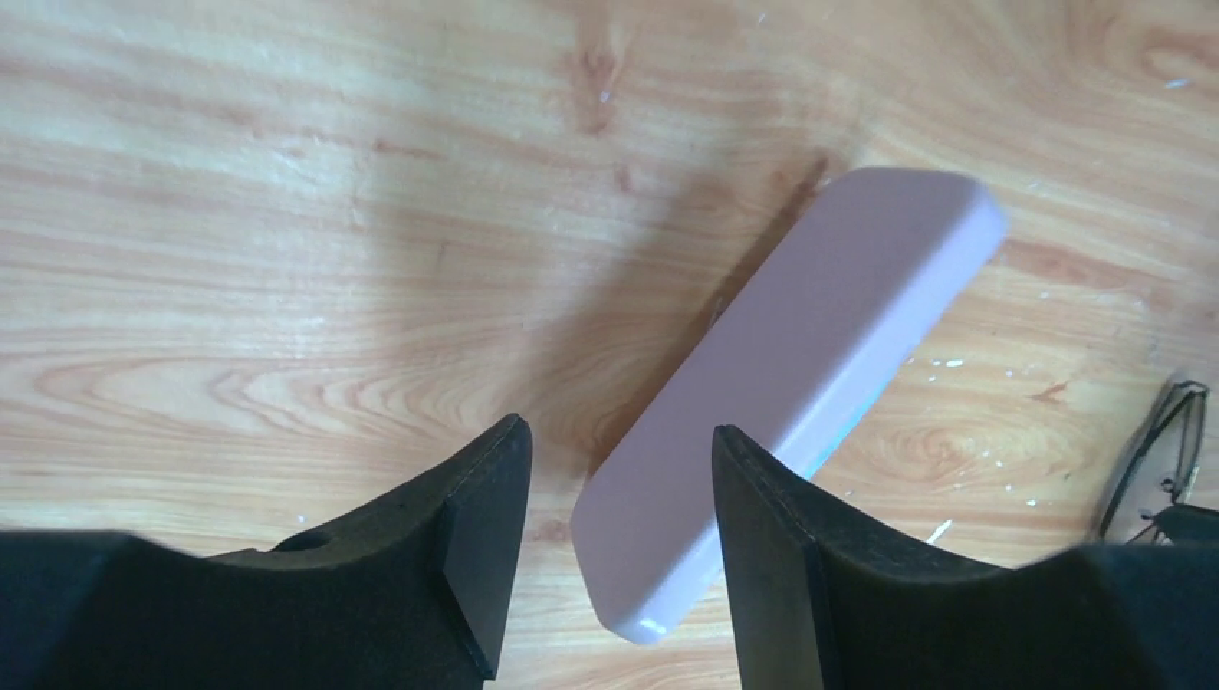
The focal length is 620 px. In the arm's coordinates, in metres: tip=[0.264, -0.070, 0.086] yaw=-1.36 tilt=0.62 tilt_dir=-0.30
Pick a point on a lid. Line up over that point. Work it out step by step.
Lid: pixel (805, 374)
Where the gripper would land: (547, 331)
Gap right in the picture ≈ 0.057 m
Gap up in the picture ≈ 0.005 m, after correcting for the viewing angle (in raw pixels, the point is below the landing spot)
Picture right, in the arm's axes = (cos(yaw), sin(yaw)) = (cos(-1.36), sin(-1.36)) = (0.209, -0.978)
Picture up, in the arm's axes = (-sin(yaw), cos(yaw)) = (0.978, 0.209)
Move = gap right * picture right + gap up * picture up = 0.057 * (0.209, -0.978) + 0.005 * (0.978, 0.209) = (0.017, -0.055) m
Target = tip + move = (0.264, -0.070) + (0.017, -0.055) = (0.281, -0.125) m
Distance to move = sqrt(0.017^2 + (-0.055)^2) = 0.058 m
Lined up already (within 0.02 m)? 0.058 >= 0.02, so no
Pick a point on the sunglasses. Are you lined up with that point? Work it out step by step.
Sunglasses: pixel (1162, 457)
Where the gripper would land: (547, 331)
Gap right in the picture ≈ 0.378 m
Gap up in the picture ≈ -0.116 m
Picture right, in the arm's axes = (cos(yaw), sin(yaw)) = (cos(-1.36), sin(-1.36)) = (0.209, -0.978)
Picture up, in the arm's axes = (-sin(yaw), cos(yaw)) = (0.978, 0.209)
Move = gap right * picture right + gap up * picture up = 0.378 * (0.209, -0.978) + (-0.116) * (0.978, 0.209) = (-0.034, -0.394) m
Target = tip + move = (0.264, -0.070) + (-0.034, -0.394) = (0.230, -0.464) m
Distance to move = sqrt((-0.034)^2 + (-0.394)^2) = 0.395 m
Lined up (within 0.02 m)? 0.395 >= 0.02, so no
